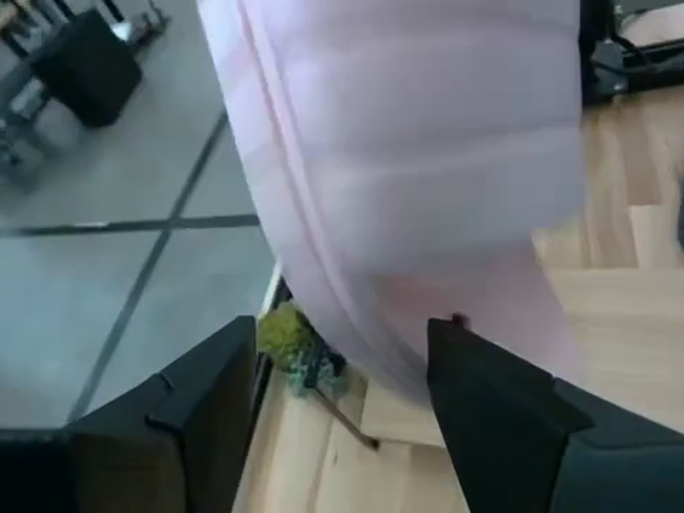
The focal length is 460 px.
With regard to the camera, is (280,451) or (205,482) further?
(280,451)

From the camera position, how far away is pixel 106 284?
2288mm

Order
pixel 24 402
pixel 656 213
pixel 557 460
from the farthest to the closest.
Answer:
pixel 24 402 > pixel 656 213 > pixel 557 460

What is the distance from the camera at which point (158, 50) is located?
154.26 inches

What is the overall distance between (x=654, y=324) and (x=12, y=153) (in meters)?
4.445

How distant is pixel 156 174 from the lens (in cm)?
276.3

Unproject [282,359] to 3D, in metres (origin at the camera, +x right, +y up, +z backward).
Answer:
(-0.068, -0.117, -0.519)

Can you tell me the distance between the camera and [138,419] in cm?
5.9

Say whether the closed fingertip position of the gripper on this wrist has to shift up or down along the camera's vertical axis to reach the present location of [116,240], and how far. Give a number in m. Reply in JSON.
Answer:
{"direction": "up", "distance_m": 0.112}

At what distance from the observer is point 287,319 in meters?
0.515

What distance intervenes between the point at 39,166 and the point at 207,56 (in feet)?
5.098

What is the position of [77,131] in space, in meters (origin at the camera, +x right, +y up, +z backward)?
(-2.105, 0.994, -3.511)

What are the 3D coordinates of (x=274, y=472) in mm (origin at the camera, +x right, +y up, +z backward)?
(-77, -243, -512)

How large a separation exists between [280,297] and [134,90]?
3.559 metres

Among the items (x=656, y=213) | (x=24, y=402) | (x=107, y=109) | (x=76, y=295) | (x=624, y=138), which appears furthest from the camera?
(x=107, y=109)

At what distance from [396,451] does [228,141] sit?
2.488 meters

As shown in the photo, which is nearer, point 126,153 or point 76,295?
point 76,295

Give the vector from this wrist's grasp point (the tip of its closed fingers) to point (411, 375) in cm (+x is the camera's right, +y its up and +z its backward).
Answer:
(1.5, -0.9, -0.4)

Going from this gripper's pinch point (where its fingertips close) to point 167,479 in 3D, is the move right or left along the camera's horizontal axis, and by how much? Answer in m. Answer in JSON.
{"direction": "left", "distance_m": 0.021}

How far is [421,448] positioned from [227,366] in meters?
0.454

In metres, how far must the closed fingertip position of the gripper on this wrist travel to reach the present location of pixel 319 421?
0.456

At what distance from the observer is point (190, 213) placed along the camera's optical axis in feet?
7.887

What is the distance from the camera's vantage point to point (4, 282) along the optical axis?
2612mm

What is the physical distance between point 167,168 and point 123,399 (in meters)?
2.935

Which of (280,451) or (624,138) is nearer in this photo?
(280,451)

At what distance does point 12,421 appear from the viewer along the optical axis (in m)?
1.937

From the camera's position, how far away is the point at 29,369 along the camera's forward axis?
209.5 cm
